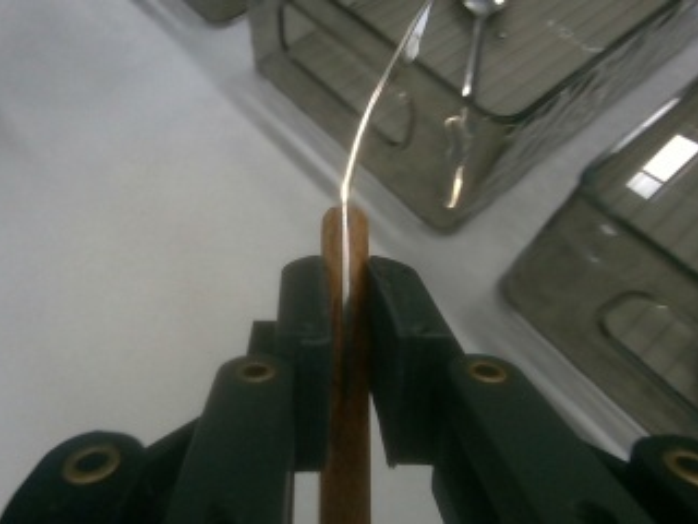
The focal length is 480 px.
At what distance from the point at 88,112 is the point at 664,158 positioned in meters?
0.302

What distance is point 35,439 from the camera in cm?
16.9

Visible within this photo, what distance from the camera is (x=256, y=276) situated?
0.689 ft

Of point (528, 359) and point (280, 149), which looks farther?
point (280, 149)

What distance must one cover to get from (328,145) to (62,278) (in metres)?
0.143

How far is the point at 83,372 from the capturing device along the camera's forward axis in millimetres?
183

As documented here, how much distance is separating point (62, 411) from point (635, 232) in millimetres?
208

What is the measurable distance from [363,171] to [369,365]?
165 mm

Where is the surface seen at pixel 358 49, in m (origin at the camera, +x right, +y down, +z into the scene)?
(0.003, -0.082, 0.183)

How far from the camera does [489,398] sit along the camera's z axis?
0.063 metres

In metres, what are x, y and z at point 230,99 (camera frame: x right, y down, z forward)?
(-0.066, -0.090, 0.256)

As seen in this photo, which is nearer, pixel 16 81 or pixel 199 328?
pixel 199 328

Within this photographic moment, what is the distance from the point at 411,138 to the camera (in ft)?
0.638

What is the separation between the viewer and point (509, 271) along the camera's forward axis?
0.210 metres

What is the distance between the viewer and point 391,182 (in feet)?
0.744

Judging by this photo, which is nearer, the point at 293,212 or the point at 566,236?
the point at 566,236

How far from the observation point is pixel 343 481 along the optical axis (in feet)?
0.258

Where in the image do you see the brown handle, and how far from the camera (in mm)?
(343, 435), 83 mm
